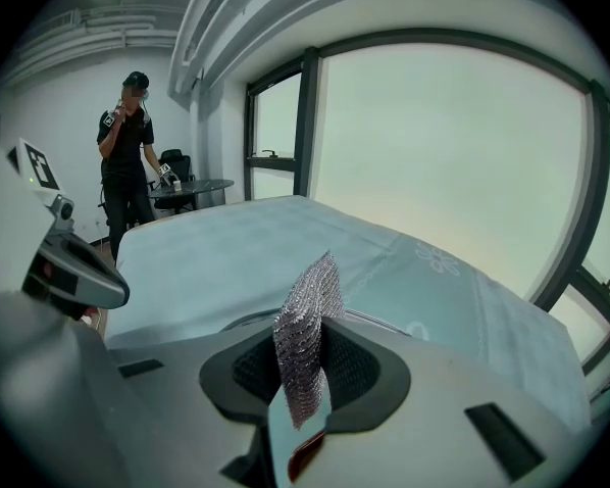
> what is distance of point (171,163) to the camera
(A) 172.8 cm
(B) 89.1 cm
A
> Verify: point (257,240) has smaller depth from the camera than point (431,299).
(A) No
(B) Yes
A
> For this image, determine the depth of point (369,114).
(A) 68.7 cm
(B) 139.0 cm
A
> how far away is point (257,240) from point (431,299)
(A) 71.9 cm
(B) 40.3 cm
B
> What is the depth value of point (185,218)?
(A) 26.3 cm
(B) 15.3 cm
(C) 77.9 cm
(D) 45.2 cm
D
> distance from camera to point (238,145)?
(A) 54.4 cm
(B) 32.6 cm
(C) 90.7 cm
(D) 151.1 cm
D
